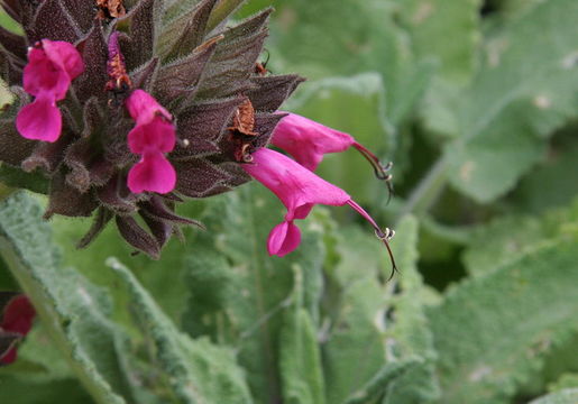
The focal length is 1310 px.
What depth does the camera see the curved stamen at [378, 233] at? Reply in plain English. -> Looks like 26.3 cm.
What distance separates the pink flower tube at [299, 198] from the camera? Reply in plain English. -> Looks like 24.8 cm.
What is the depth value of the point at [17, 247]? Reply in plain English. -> It's about 26.1 cm away.
